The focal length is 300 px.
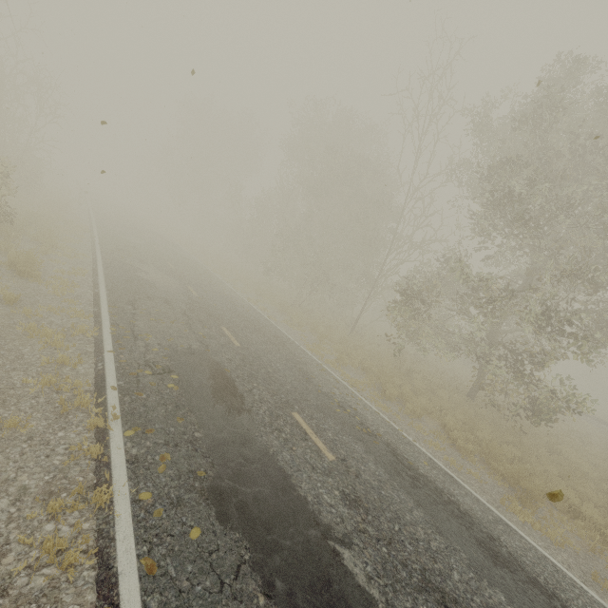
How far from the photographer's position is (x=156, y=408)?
547cm

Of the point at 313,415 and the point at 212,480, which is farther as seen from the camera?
the point at 313,415

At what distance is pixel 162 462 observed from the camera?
4410 mm

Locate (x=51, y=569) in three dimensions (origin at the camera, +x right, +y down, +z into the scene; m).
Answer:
(-2.44, 2.57, 2.94)

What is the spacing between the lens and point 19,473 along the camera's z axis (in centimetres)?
369

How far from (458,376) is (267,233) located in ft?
65.7

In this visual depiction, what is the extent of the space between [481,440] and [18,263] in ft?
54.2

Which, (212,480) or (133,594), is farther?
(212,480)

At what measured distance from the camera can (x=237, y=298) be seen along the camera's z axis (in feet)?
55.3

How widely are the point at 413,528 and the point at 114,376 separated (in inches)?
238

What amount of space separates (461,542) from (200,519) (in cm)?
441

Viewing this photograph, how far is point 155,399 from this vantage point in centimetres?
571

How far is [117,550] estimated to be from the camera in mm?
3193

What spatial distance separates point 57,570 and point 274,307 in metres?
16.9

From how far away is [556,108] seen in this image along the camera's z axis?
32.6ft

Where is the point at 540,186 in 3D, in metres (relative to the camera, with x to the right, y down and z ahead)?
(7.58, -3.77, 9.76)

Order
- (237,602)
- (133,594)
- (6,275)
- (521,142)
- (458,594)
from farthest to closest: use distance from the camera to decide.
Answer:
1. (521,142)
2. (6,275)
3. (458,594)
4. (237,602)
5. (133,594)

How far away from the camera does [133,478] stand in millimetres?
4031

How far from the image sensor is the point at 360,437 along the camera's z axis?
728 centimetres

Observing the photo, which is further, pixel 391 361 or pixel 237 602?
pixel 391 361

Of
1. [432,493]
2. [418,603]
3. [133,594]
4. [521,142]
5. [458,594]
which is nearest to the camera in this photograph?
[133,594]

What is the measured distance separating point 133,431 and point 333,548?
3402 mm

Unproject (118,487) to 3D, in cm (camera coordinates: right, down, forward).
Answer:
(-234, 232, 384)
